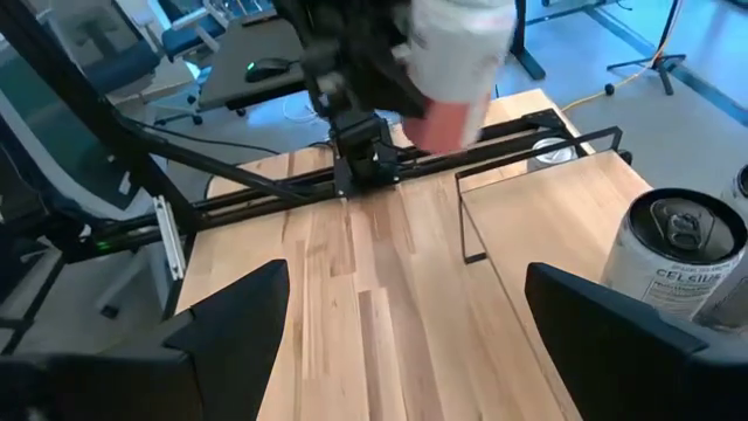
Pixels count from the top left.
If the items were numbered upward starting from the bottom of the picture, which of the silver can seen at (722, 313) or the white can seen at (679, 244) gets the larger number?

the white can

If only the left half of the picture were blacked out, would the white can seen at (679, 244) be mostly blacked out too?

no

